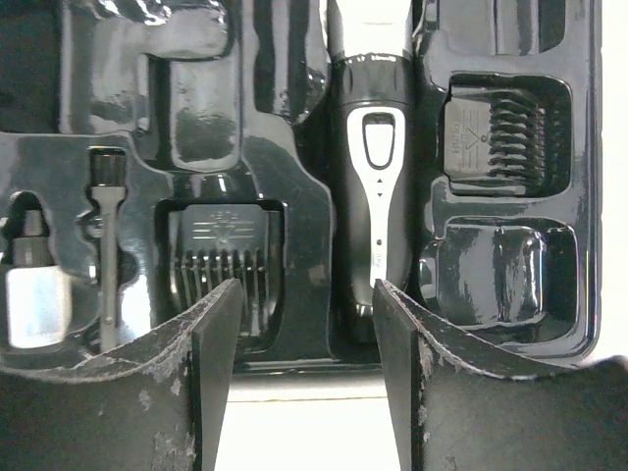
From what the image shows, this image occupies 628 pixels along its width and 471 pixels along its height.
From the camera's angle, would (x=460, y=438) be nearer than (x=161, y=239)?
Yes

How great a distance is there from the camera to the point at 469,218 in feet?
0.543

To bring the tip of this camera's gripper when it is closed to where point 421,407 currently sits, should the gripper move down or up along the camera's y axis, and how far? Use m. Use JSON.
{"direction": "down", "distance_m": 0.019}

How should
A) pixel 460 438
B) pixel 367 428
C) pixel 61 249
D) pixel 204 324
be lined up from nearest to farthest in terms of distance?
pixel 460 438
pixel 204 324
pixel 61 249
pixel 367 428

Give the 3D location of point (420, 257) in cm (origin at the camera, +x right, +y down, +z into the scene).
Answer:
(4.8, 0.9, 17.1)

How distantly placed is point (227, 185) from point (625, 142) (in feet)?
0.748

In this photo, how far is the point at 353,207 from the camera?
16.3 cm

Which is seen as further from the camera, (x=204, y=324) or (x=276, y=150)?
(x=276, y=150)

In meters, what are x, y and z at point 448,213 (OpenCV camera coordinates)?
(0.059, -0.010, 0.164)

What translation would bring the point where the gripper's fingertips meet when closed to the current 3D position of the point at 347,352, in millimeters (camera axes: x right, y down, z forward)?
(17, 29, 15)

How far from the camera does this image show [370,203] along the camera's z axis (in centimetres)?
16.3

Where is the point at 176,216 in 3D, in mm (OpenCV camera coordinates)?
(-57, -8, 160)

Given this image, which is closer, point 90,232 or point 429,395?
point 429,395

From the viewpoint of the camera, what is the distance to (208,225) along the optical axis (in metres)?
0.160

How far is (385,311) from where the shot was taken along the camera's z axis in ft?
0.418

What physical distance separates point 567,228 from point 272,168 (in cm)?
13.0

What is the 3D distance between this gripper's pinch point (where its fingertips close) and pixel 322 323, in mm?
19

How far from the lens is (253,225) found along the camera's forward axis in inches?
6.33

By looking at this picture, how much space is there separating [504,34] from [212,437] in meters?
0.198

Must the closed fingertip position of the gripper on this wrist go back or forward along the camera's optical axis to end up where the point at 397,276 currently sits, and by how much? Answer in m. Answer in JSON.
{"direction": "forward", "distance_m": 0.020}

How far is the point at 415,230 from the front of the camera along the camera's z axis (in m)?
0.172

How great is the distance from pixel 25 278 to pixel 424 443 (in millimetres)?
157

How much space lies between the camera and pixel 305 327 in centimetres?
15.9

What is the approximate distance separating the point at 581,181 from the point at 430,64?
0.082 meters

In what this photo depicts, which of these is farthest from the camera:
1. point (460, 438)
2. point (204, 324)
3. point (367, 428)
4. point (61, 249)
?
point (367, 428)

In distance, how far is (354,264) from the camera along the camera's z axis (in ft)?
0.544

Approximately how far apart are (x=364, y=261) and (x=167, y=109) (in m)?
0.113
